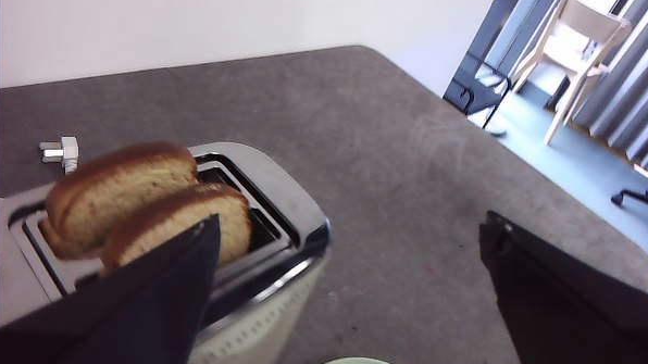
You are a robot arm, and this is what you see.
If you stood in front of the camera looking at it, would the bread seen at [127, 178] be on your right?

yes

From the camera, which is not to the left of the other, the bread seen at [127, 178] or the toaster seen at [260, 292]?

the toaster

